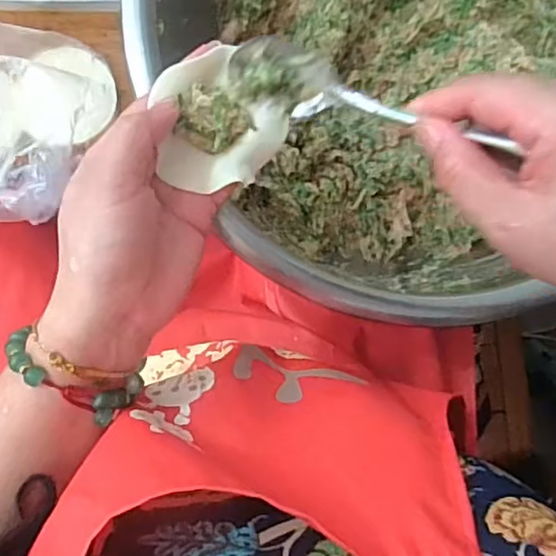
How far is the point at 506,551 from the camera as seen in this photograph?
0.242 metres

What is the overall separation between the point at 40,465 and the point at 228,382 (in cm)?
11.3

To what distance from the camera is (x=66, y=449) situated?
0.304m

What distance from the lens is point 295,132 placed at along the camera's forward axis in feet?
1.471

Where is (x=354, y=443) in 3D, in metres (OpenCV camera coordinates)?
(0.036, 0.081, 0.303)

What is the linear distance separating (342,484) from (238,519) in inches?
1.86

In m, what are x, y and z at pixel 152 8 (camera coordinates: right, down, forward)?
(-0.078, -0.164, 0.376)

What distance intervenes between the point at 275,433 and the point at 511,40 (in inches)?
13.20

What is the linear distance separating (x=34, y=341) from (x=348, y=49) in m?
0.316

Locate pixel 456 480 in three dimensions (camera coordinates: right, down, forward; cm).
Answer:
(7.5, 8.8, 27.0)

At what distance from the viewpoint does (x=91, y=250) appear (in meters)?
0.279

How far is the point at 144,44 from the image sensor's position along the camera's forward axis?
0.374 m

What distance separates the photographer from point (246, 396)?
0.353 m

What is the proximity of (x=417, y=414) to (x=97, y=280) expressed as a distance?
0.180 m

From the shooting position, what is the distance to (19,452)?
0.977 ft

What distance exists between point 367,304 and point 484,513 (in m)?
0.162

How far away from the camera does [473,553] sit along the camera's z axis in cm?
23.5
